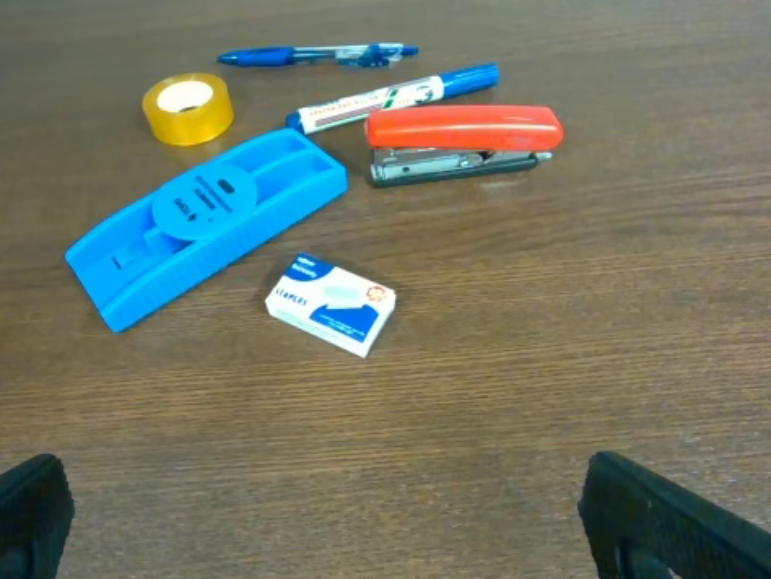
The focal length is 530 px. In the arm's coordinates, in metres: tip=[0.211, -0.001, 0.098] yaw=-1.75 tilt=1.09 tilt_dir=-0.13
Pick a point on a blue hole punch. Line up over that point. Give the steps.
Blue hole punch: at (205, 215)
Going straight down, the gripper lands at: (355, 578)
Error right in the image ≈ -0.071 m
Error up in the image ≈ 0.154 m
Image right, in the arm's axes = (cos(yaw), sin(yaw)) = (cos(-1.75), sin(-1.75)) = (-0.178, -0.984)
Image up, in the arm's axes = (-sin(yaw), cos(yaw)) = (0.984, -0.178)
Move = error right × image right + error up × image up = -0.071 × (-0.178, -0.984) + 0.154 × (0.984, -0.178) = (0.164, 0.042) m
Target = tip + move = (0.211, -0.001) + (0.164, 0.042) = (0.375, 0.041) m
Distance to move = √(0.164² + 0.042²) = 0.169 m
Lined up before moving (within 0.02 m)? 0.169 ≥ 0.02, so no
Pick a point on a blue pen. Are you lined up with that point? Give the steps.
Blue pen: at (317, 54)
Going straight down, the gripper lands at: (355, 578)
Error right in the image ≈ -0.022 m
Error up in the image ≈ 0.329 m
Image right, in the arm's axes = (cos(yaw), sin(yaw)) = (cos(-1.75), sin(-1.75)) = (-0.178, -0.984)
Image up, in the arm's axes = (-sin(yaw), cos(yaw)) = (0.984, -0.178)
Move = error right × image right + error up × image up = -0.022 × (-0.178, -0.984) + 0.329 × (0.984, -0.178) = (0.328, -0.037) m
Target = tip + move = (0.211, -0.001) + (0.328, -0.037) = (0.539, -0.038) m
Distance to move = √(0.328² + (-0.037)²) = 0.330 m
Lined up (within 0.02 m)? 0.330 ≥ 0.02, so no
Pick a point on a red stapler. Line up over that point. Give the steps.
Red stapler: at (462, 140)
Going straight down, the gripper lands at: (355, 578)
Error right in the image ≈ 0.060 m
Error up in the image ≈ 0.197 m
Image right, in the arm's axes = (cos(yaw), sin(yaw)) = (cos(-1.75), sin(-1.75)) = (-0.178, -0.984)
Image up, in the arm's axes = (-sin(yaw), cos(yaw)) = (0.984, -0.178)
Move = error right × image right + error up × image up = 0.060 × (-0.178, -0.984) + 0.197 × (0.984, -0.178) = (0.183, -0.094) m
Target = tip + move = (0.211, -0.001) + (0.183, -0.094) = (0.394, -0.095) m
Distance to move = √(0.183² + (-0.094)²) = 0.206 m
Lined up before moving (within 0.02 m)? 0.206 ≥ 0.02, so no
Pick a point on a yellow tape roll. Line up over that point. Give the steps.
Yellow tape roll: at (187, 108)
Going straight down, the gripper lands at: (355, 578)
Error right in the image ≈ -0.103 m
Error up in the image ≈ 0.266 m
Image right, in the arm's axes = (cos(yaw), sin(yaw)) = (cos(-1.75), sin(-1.75)) = (-0.178, -0.984)
Image up, in the arm's axes = (-sin(yaw), cos(yaw)) = (0.984, -0.178)
Move = error right × image right + error up × image up = -0.103 × (-0.178, -0.984) + 0.266 × (0.984, -0.178) = (0.280, 0.054) m
Target = tip + move = (0.211, -0.001) + (0.280, 0.054) = (0.491, 0.053) m
Distance to move = √(0.280² + 0.054²) = 0.285 m
Lined up before moving (within 0.02 m)? 0.285 ≥ 0.02, so no
